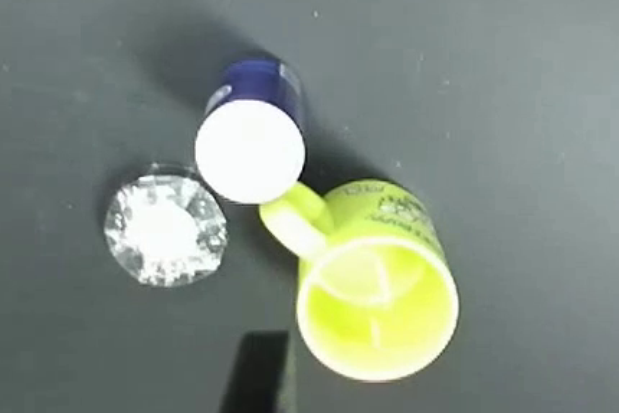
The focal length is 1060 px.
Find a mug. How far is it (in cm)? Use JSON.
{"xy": [376, 289], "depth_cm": 63.6}
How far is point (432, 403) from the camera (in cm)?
70.7
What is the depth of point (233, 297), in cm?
66.4
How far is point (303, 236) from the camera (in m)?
0.565
